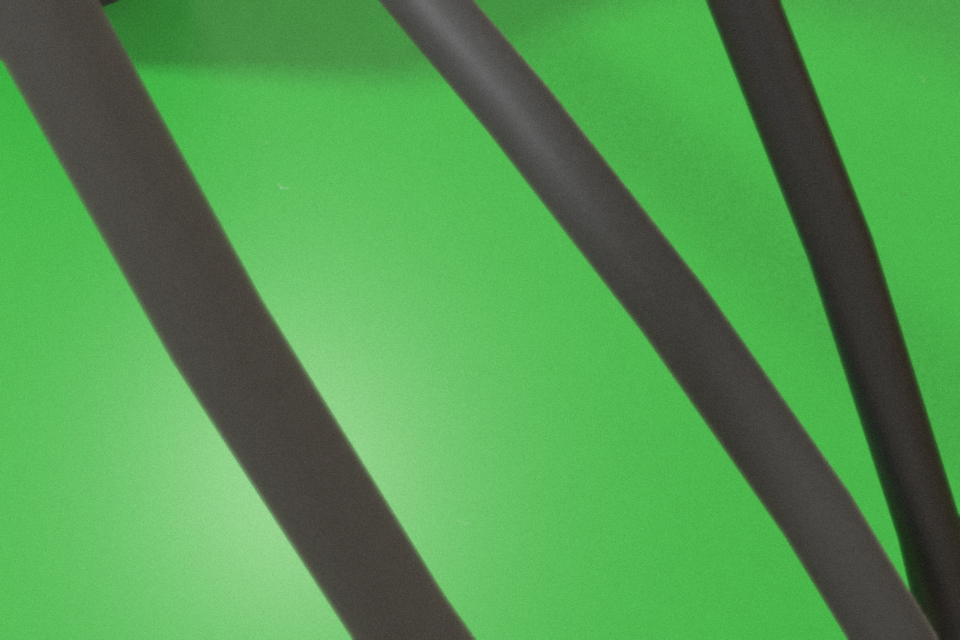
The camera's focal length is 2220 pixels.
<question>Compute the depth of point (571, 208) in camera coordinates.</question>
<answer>about 0.242m</answer>
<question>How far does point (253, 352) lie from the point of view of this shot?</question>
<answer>about 0.201m</answer>
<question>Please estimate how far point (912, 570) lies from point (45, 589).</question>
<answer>about 0.321m</answer>
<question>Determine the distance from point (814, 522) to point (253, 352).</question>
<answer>about 0.068m</answer>
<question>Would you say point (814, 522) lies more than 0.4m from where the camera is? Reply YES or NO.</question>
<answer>NO</answer>
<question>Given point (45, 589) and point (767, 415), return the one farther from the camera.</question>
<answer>point (45, 589)</answer>
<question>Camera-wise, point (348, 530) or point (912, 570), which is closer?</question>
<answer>point (348, 530)</answer>
